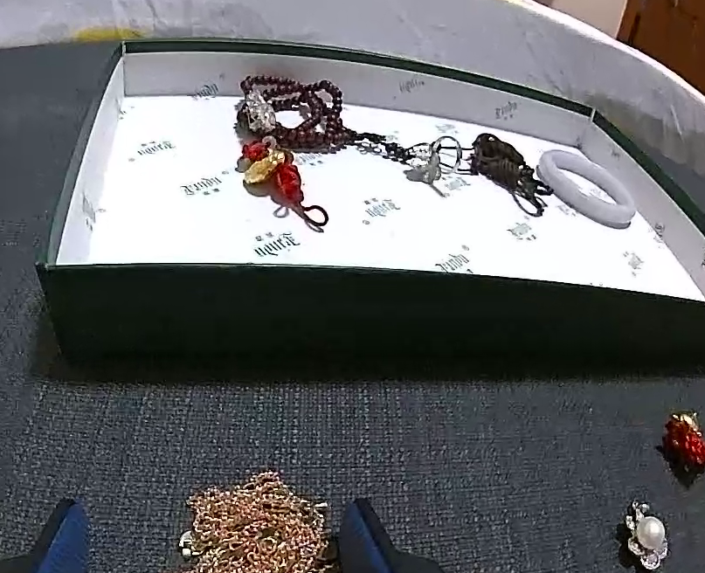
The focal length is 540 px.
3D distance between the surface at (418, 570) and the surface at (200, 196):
0.173 metres
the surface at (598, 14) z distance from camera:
1.872 metres
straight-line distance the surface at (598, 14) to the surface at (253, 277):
2.358 metres
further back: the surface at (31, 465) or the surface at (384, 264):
the surface at (384, 264)
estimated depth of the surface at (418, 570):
0.085 metres
